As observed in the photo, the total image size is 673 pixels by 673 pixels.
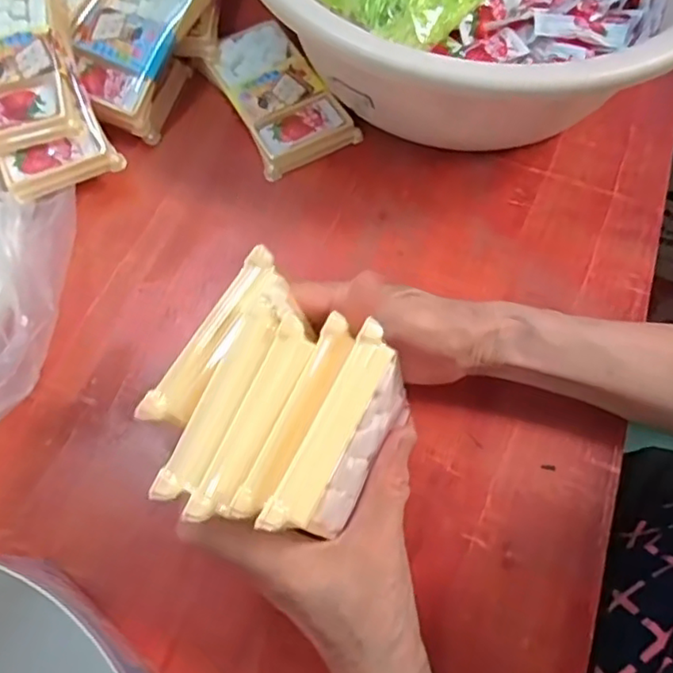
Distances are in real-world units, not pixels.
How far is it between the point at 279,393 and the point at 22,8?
1.189ft

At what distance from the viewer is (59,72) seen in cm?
39.9

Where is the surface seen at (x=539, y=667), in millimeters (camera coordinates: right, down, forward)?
(102, 166, 311)

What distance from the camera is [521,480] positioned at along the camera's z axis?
0.346 metres

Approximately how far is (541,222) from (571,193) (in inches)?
1.42

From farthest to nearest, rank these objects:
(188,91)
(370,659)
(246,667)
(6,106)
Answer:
1. (188,91)
2. (6,106)
3. (246,667)
4. (370,659)

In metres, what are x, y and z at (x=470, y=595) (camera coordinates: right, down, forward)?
(0.070, 0.135, 0.324)

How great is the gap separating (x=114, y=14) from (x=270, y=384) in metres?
0.356

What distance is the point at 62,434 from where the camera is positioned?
35.9 centimetres

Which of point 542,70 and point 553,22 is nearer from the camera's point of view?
point 542,70

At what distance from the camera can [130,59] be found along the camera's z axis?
43.2cm

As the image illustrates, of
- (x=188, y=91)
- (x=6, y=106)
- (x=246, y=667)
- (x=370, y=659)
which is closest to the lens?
(x=370, y=659)

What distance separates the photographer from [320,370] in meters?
0.225

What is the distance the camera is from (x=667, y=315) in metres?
0.895

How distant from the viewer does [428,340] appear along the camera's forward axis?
0.287 meters

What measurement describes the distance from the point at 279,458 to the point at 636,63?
283 millimetres

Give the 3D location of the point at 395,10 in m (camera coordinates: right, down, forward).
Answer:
(0.037, -0.203, 0.383)

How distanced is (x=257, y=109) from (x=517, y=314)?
24.6 centimetres

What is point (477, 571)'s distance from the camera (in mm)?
329

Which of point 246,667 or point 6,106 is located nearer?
point 246,667

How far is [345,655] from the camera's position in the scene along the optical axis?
251mm

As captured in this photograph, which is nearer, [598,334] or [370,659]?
[370,659]

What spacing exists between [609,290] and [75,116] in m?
0.365
